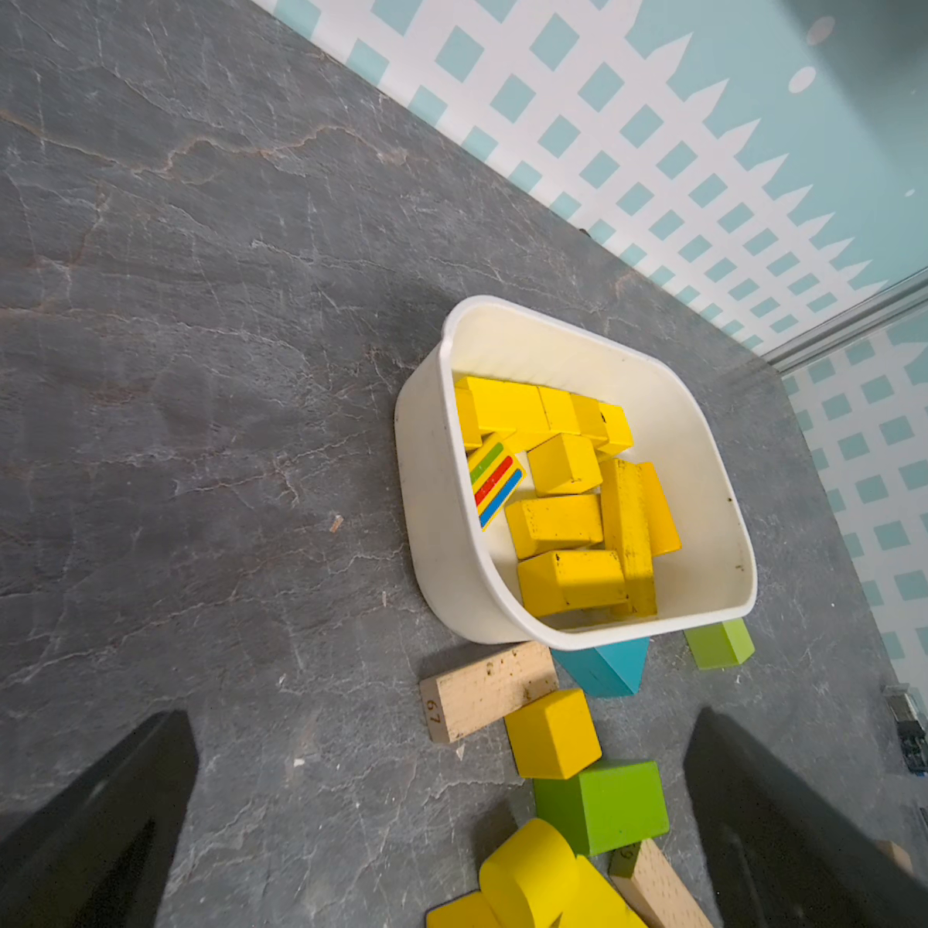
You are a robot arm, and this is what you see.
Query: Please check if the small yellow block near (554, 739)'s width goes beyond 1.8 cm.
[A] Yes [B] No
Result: [A]
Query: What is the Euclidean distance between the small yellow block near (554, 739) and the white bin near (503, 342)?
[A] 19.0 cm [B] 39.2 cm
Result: [A]
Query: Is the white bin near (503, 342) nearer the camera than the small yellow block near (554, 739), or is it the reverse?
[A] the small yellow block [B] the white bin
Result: [A]
